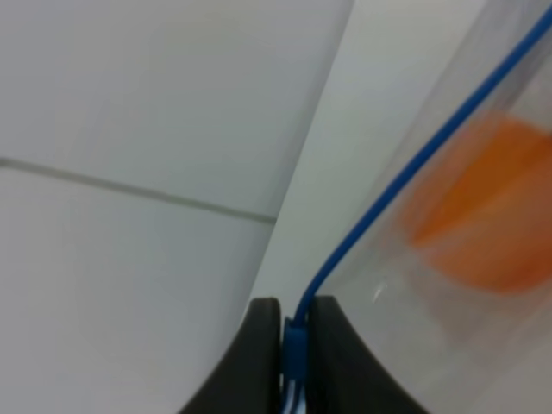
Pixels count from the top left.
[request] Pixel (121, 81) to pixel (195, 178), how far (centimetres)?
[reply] approximately 6.7 cm
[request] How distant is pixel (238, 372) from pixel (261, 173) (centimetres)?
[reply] approximately 22.8 cm
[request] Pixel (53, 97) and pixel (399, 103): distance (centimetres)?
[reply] approximately 17.8 cm
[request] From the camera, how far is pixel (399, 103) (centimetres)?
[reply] approximately 28.0 cm
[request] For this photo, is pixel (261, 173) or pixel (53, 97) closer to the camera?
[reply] pixel (53, 97)
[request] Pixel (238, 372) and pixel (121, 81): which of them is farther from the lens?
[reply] pixel (121, 81)
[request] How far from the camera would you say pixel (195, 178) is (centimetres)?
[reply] approximately 30.3 cm
